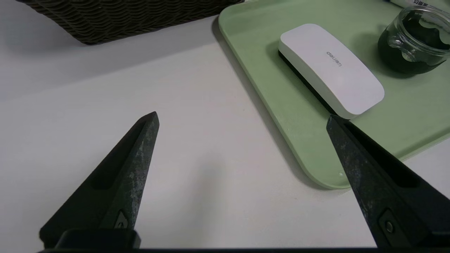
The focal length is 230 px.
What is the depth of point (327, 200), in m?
0.215
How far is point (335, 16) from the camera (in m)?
0.332
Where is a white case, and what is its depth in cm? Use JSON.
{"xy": [330, 68], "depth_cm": 24.4}
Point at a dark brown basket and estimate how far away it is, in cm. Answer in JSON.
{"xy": [116, 17], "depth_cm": 24.9}
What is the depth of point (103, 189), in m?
0.073
